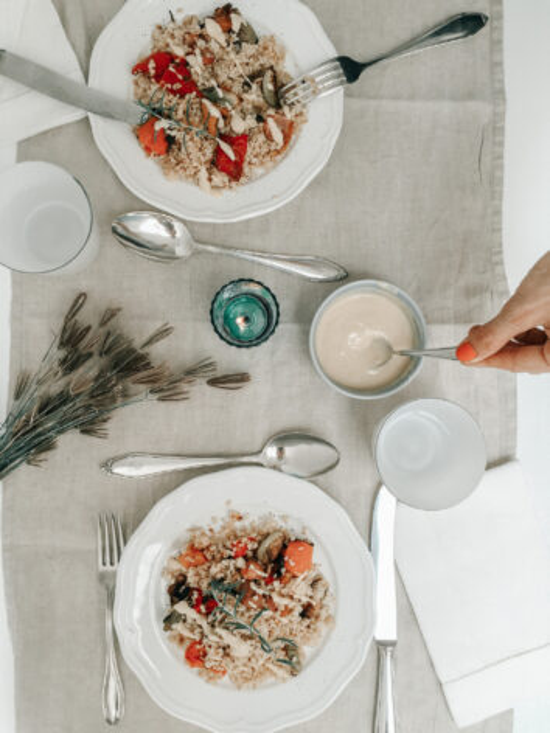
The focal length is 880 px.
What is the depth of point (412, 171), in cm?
76.6
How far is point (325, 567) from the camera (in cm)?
74.0
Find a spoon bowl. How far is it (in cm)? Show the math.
Location: (154, 236)
Edge pixels: (112, 224), (194, 247)
Size in the image = sqrt((194 - 112)^2 + (247 - 224)^2) = 85 px
Real size: about 7.2 cm
Distance from the camera = focal length * real size / size in the image = 880 * 7.2 / 85 = 74.5 cm
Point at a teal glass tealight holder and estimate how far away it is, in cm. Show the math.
Location: (244, 312)
Edge pixels: (233, 280), (255, 345)
Size in the image = sqrt((255 - 233)^2 + (345 - 280)^2) = 69 px
Real size: about 5.9 cm
Distance from the camera = focal length * real size / size in the image = 880 * 5.9 / 69 = 75.2 cm
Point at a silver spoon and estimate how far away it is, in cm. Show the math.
Location: (182, 246)
Edge pixels: (111, 227), (347, 274)
Size in the image = sqrt((347 - 111)^2 + (274 - 227)^2) = 241 px
Real size: about 20.3 cm
Distance from the camera = focal length * real size / size in the image = 880 * 20.3 / 241 = 74.1 cm
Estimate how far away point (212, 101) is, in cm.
73.1
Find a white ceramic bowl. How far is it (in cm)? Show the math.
Location: (414, 320)
Edge pixels: (364, 398), (379, 280)
Size in the image = sqrt((379 - 364)^2 + (398 - 280)^2) = 119 px
Real size: about 10.0 cm
Distance from the camera = focal length * real size / size in the image = 880 * 10.0 / 119 = 73.9 cm
